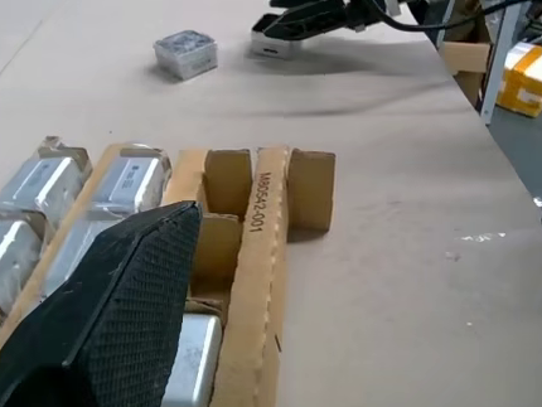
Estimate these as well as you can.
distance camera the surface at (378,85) About 388 millimetres
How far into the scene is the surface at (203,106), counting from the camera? About 377 millimetres
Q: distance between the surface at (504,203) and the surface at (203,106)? About 223 millimetres
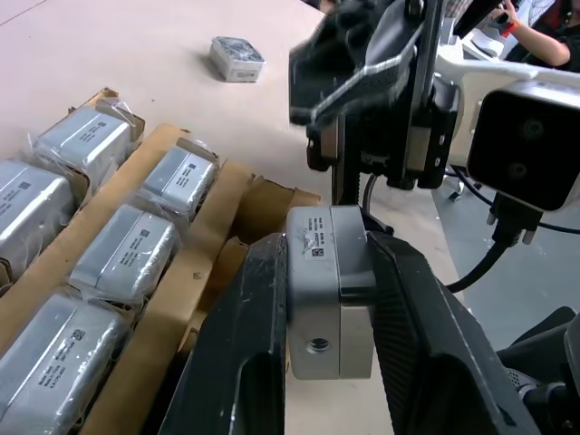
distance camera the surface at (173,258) About 158 millimetres
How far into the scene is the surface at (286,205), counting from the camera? About 200 millimetres
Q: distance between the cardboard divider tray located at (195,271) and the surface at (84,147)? About 77 millimetres
